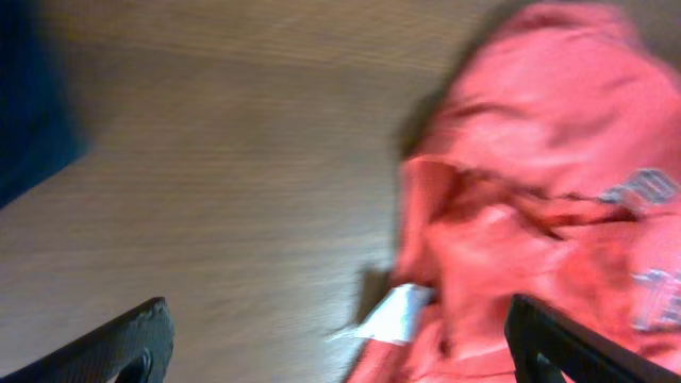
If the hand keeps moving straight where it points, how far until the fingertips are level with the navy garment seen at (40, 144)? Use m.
0.034 m

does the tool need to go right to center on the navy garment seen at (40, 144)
no

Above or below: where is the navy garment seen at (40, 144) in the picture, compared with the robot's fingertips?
above

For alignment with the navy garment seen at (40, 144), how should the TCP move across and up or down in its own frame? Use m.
left 0.096 m, up 0.038 m

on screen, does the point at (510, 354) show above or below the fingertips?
below

